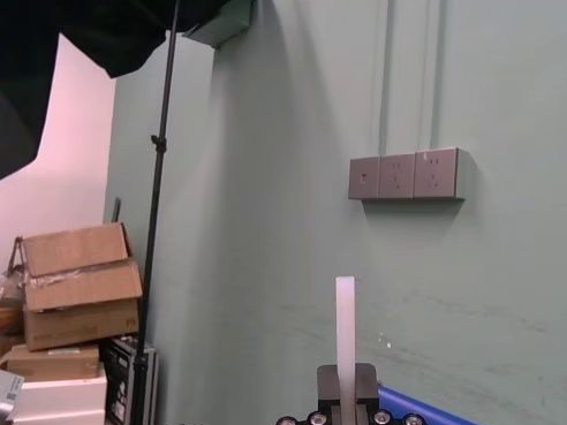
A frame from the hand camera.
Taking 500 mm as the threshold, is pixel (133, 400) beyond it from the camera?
yes

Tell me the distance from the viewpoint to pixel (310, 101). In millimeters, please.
1140 mm

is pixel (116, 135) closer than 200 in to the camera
yes

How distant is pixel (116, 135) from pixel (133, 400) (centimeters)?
167.2 cm

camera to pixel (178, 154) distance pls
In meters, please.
1.790 m

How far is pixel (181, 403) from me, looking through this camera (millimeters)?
1606 mm

